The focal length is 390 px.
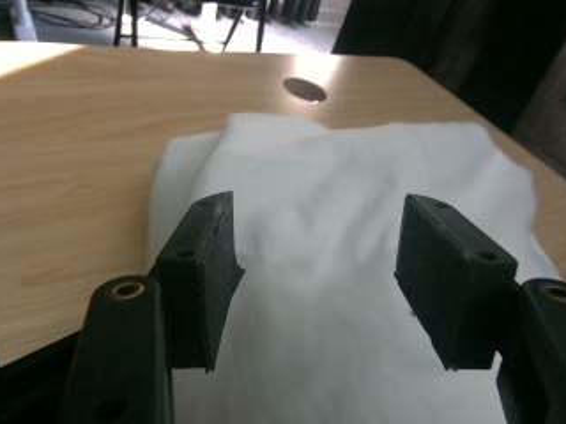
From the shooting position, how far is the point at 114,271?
0.661 ft

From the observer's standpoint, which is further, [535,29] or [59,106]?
[535,29]

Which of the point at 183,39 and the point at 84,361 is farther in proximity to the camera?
the point at 183,39

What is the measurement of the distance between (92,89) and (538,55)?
129.9 cm

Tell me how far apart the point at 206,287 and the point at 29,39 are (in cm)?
175.1

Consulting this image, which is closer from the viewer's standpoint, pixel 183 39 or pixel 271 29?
pixel 183 39

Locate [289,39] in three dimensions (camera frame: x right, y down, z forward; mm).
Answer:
(36, -978, 2173)

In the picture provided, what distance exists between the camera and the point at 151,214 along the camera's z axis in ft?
0.71

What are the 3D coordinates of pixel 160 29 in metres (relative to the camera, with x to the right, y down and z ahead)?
(-0.587, -0.876, 1.829)

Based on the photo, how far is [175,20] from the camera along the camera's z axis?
194.9 centimetres

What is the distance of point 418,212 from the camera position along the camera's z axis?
0.315 feet

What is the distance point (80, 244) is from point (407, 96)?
0.42 metres

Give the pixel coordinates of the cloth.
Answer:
(333, 186)

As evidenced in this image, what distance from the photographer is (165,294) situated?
7.4 cm

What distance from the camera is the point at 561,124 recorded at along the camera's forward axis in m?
1.12

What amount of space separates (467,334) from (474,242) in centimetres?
1.9

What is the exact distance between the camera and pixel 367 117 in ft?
1.36

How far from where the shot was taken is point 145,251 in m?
0.21
